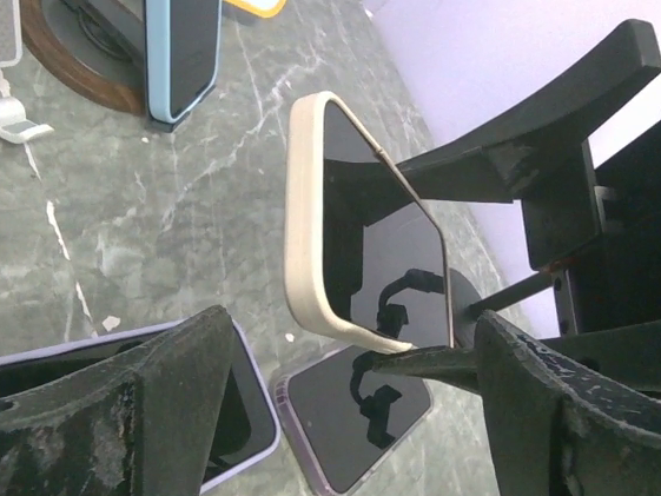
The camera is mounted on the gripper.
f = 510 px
Give me the range from the camera to pixel 45,26. Report lengths in centimetres. 28.2
How far does the camera sit from pixel 486,198 (centimetres)? 23.8
nearer the camera? pixel 242,83 or pixel 388,454 pixel 388,454
What's the camera depth reading for pixel 163,428 (centimetres)? 10.4
How far would I have to move to get from pixel 45,26 to pixel 643,138 in a straight line (centimetres)? 29.6
